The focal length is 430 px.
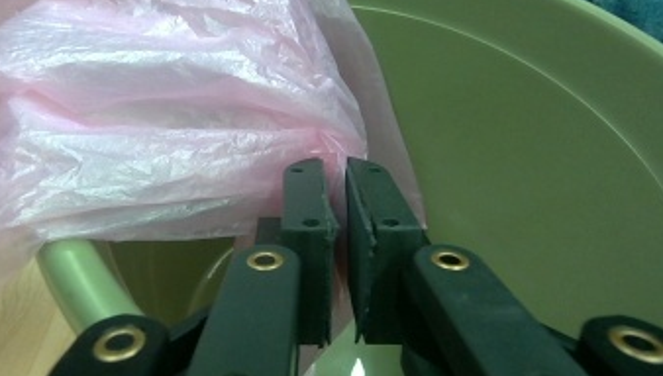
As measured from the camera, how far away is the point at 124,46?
0.403ft

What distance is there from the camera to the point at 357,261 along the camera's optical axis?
94 millimetres

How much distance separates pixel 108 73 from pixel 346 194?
0.076 meters

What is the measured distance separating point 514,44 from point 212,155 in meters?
0.167

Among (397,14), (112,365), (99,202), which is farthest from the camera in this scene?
(397,14)

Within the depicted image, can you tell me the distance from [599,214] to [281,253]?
0.583ft

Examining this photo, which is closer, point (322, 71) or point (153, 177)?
point (153, 177)

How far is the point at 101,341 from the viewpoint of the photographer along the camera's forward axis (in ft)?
0.190

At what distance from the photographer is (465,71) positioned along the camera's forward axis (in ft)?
0.741

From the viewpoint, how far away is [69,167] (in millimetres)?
103

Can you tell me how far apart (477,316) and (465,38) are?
0.189 meters

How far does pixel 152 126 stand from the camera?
12.2 cm

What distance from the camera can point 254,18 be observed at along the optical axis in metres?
0.140

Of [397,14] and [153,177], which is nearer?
[153,177]

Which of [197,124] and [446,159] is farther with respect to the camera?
[446,159]

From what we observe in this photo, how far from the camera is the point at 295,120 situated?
13.2 cm

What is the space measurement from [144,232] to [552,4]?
7.85 inches

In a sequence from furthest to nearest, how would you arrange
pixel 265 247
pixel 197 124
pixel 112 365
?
pixel 197 124
pixel 265 247
pixel 112 365

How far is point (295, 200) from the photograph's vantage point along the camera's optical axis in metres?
0.093

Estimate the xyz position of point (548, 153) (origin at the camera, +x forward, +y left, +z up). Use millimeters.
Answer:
(216, -105, 17)

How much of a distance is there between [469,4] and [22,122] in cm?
19.6

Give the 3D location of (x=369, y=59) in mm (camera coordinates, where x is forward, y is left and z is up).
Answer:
(176, -15, 52)

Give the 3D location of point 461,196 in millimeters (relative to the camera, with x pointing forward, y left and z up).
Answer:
(246, -73, -5)
